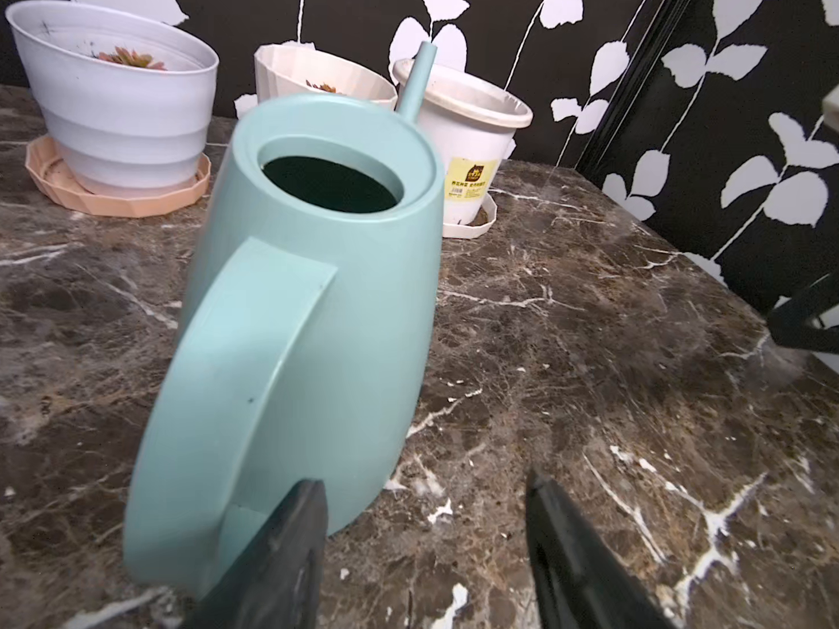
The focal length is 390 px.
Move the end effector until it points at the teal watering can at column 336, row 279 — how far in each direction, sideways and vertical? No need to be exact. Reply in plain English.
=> Needs 28 mm to the left and 31 mm up to point at the teal watering can at column 336, row 279.
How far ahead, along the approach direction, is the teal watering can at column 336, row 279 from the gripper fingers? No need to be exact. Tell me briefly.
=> Roughly 48 mm ahead of the tips.
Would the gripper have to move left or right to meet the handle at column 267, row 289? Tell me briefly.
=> Left for the handle at column 267, row 289.
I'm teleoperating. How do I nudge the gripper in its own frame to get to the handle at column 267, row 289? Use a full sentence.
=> You'd move 44 mm to the left, 36 mm up and 33 mm forward.
